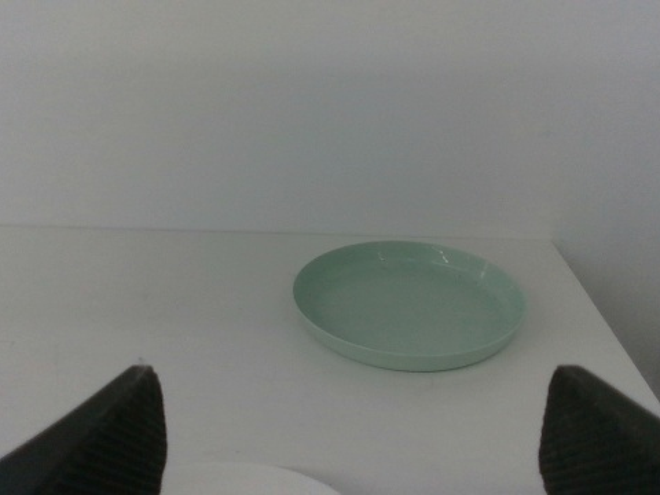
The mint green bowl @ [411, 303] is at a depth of 515 millimetres.
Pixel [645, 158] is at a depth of 621 millimetres.
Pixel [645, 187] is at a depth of 634 millimetres.
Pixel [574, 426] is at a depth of 106 millimetres.
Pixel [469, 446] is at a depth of 376 millimetres.
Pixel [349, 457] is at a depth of 361 millimetres.
